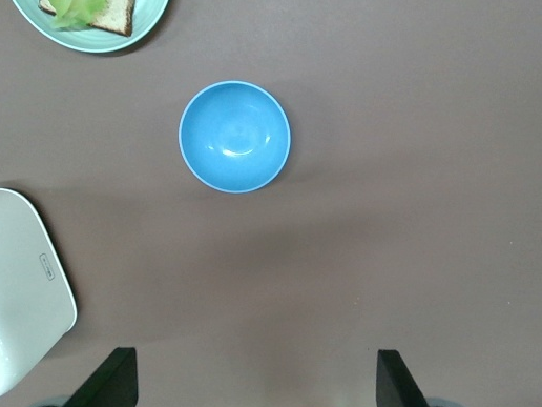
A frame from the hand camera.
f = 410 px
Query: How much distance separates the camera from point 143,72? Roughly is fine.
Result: Estimated at 520 millimeters.
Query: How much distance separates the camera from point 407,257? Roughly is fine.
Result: Estimated at 584 millimeters.
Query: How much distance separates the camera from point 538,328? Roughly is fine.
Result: Estimated at 613 millimeters.
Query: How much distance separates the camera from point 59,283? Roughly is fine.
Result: Estimated at 579 millimeters.
